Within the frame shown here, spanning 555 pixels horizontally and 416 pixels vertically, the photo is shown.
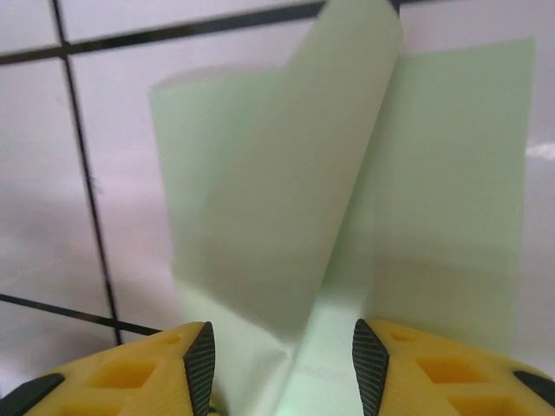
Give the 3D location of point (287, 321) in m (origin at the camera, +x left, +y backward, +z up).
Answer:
(-0.003, -0.104, -0.033)

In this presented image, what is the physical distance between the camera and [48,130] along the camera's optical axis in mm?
121

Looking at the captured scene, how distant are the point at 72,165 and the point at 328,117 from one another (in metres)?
0.093

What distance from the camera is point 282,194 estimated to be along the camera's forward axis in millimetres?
94

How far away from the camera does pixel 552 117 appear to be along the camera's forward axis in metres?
0.069

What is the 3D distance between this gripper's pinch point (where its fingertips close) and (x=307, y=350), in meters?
0.016

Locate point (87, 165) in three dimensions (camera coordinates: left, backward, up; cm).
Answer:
(6.6, -11.8, 1.6)

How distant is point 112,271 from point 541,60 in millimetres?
139

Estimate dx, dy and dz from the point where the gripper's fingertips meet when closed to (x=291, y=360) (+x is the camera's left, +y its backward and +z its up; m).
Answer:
(-0.003, -0.014, -0.012)

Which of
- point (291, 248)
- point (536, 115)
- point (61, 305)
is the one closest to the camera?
point (536, 115)

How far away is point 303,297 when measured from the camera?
0.329 ft

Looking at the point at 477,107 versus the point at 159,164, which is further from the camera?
the point at 159,164

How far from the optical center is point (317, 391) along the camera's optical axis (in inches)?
4.24

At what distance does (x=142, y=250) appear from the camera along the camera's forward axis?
0.391ft

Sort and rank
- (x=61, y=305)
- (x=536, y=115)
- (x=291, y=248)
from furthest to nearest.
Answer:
(x=61, y=305), (x=291, y=248), (x=536, y=115)

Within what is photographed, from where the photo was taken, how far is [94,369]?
6.7 centimetres

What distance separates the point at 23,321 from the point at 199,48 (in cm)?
15.3

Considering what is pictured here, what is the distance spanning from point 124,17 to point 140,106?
25mm

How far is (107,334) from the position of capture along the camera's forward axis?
0.139m

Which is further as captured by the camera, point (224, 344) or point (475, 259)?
point (224, 344)

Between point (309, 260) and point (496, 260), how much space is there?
0.150ft

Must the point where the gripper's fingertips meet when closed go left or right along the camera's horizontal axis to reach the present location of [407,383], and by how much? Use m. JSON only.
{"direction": "right", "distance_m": 0.021}

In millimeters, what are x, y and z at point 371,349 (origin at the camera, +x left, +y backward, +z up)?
(-23, -82, -33)

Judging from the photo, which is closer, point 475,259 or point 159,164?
point 475,259

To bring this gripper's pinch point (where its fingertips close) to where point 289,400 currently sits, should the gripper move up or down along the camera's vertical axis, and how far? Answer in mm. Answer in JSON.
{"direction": "down", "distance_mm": 28}

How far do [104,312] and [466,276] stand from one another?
0.129 metres

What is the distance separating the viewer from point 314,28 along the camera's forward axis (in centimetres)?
8.0
